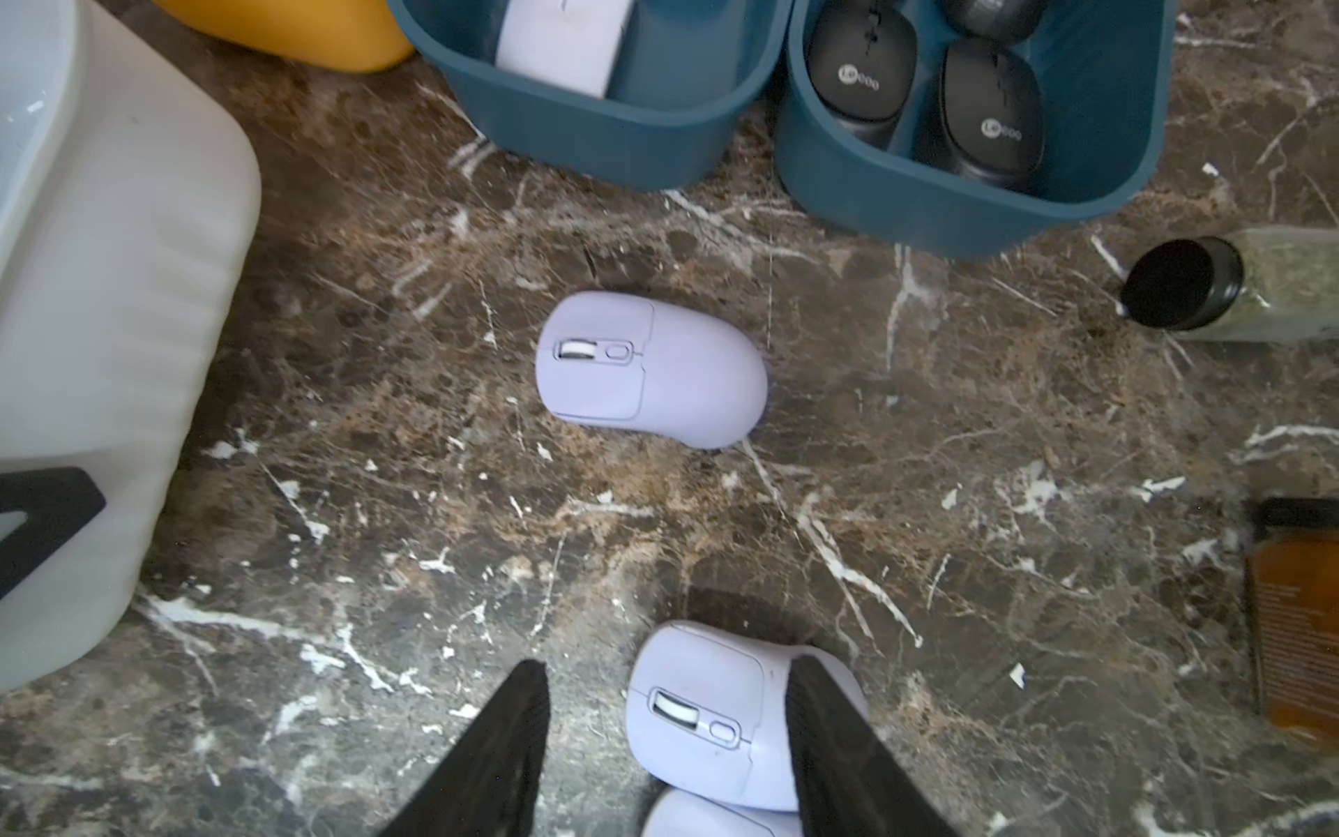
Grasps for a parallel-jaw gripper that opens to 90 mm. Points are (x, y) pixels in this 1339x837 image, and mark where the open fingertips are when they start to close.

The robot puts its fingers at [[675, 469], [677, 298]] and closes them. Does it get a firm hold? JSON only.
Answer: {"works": true}

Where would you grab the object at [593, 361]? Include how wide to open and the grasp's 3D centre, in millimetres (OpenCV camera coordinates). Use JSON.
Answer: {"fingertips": [[639, 460], [665, 294]], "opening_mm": 78, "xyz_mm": [-6, -19, 228]}

